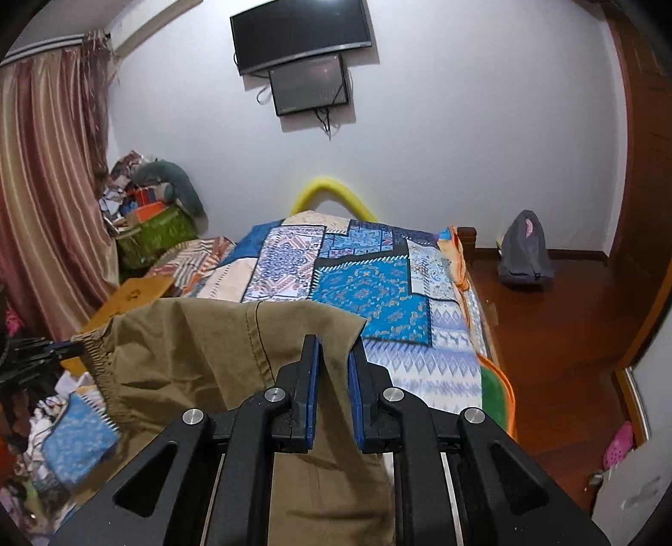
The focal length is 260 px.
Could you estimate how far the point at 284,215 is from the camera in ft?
5.290

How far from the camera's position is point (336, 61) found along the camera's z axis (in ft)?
3.264

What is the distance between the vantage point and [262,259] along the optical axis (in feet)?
2.297

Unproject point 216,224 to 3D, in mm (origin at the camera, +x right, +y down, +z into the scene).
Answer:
(-848, -353, 1723)

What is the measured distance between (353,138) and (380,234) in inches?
32.77

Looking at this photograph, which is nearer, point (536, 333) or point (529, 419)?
point (529, 419)

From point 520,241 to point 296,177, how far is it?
1.320 m

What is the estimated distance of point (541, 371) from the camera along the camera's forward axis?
0.799 meters

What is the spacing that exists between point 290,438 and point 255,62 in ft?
5.195

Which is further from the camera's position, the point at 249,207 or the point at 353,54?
the point at 249,207

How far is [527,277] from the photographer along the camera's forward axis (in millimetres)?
1098

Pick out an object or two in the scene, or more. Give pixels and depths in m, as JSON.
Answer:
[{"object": "blue patchwork cover", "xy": [367, 286], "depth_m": 0.533}, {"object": "pants", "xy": [200, 360], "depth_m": 0.147}, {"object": "grey backpack", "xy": [525, 253], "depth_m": 1.132}]

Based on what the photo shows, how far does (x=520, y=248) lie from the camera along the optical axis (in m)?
1.159

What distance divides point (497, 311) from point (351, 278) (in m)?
0.949

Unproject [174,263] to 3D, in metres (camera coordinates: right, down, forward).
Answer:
(-0.710, -0.047, 1.009)

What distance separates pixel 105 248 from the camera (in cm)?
130.6

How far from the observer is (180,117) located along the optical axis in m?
1.308

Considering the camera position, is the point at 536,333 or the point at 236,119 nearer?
the point at 536,333
